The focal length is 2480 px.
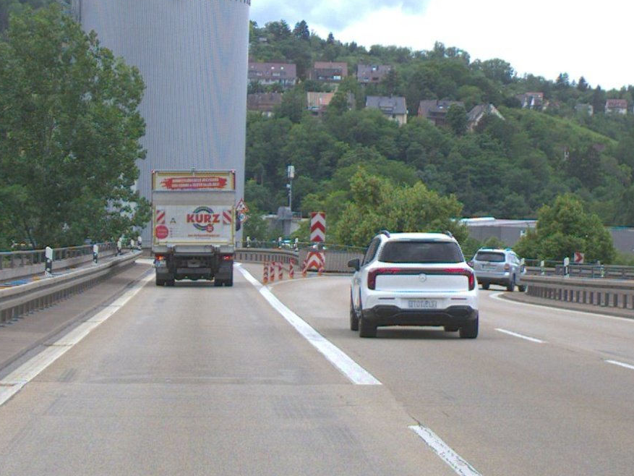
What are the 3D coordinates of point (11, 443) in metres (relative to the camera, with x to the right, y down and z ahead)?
(-2.24, 1.50, 18.08)

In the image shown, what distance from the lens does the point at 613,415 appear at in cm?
2178

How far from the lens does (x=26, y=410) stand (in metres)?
21.7

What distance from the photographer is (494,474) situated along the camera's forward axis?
1606cm

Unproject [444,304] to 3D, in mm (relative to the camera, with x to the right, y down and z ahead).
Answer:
(1945, 1013, 37779)

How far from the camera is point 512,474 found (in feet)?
52.7

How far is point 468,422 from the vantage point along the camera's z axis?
21.0 meters

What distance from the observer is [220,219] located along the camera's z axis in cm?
7436

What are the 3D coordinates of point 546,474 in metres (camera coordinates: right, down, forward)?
(1.48, 1.52, 16.05)

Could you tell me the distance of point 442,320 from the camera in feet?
124

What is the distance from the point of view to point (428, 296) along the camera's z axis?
1487 inches

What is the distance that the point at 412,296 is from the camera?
1483 inches
